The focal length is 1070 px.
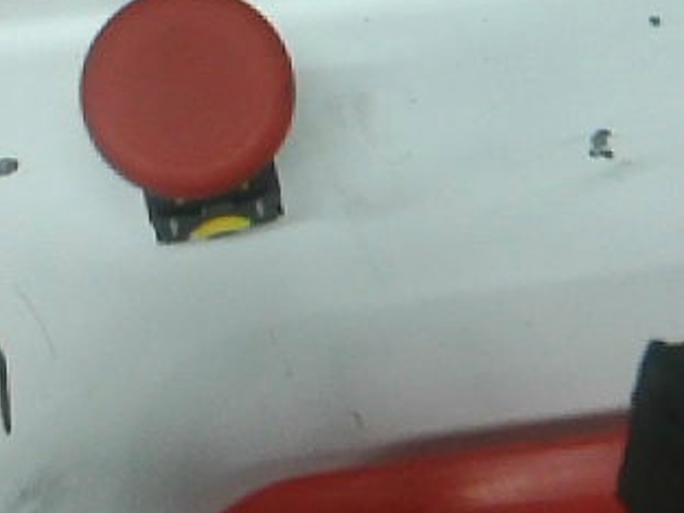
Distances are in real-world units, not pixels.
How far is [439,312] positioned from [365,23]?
76 mm

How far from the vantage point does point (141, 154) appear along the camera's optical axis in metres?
0.187

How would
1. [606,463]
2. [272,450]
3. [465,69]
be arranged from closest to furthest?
1. [606,463]
2. [272,450]
3. [465,69]

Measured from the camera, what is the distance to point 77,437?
0.248m

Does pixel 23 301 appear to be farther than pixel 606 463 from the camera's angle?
Yes

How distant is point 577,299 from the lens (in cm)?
26.0

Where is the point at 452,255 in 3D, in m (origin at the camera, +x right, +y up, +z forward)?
(0.027, 0.000, 0.260)

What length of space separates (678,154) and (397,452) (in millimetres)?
101

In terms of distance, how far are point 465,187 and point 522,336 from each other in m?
0.038

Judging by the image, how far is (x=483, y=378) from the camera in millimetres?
254

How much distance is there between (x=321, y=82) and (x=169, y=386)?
0.083m

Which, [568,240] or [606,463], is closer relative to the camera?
[606,463]

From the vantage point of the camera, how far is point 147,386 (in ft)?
0.821

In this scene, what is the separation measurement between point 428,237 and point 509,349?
32mm

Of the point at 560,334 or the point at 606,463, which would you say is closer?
the point at 606,463

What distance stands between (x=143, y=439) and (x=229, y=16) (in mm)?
105

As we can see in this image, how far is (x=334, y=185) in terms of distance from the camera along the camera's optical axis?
0.261 meters

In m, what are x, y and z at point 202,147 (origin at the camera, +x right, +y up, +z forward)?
(-0.025, 0.019, 0.188)

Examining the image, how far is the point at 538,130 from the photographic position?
0.880 ft

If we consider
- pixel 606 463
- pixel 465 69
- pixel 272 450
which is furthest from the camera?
pixel 465 69

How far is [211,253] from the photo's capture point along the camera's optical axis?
10.08 inches

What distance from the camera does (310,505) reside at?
0.218 m

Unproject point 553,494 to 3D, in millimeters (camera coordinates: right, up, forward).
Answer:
(42, -47, 223)
